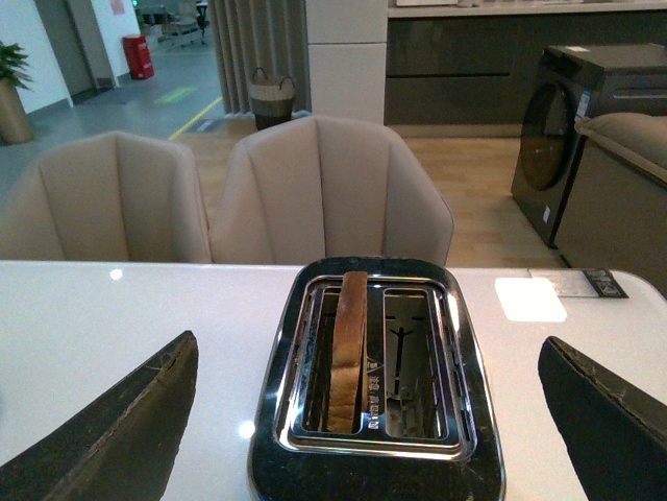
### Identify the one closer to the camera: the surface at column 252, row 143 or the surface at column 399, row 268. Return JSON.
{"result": "surface at column 399, row 268"}

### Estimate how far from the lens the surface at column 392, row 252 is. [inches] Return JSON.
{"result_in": 36.5}

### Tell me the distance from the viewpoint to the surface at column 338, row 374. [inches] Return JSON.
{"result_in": 10.8}

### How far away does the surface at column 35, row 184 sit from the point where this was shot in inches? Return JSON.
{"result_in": 33.5}

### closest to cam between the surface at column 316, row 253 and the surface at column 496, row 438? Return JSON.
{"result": "surface at column 496, row 438"}

